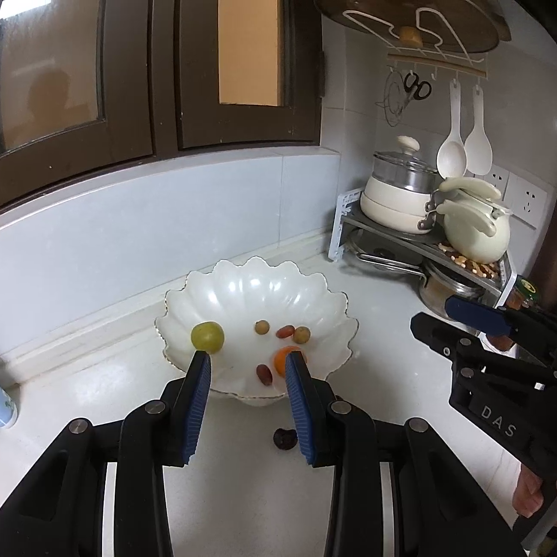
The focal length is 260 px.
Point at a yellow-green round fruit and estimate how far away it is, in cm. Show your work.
Location: (206, 335)
Edge pixels: (190, 337), (224, 337)
Size in the image = 224 - 190 = 34 px
Real size ≈ 4.8 cm
Depth = focal length * real size / size in the image = 260 * 4.8 / 34 = 36.7 cm
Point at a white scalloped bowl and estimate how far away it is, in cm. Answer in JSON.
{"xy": [235, 296], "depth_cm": 47.1}
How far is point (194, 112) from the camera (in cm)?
36.8
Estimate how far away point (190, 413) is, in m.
0.080
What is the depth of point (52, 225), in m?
0.272
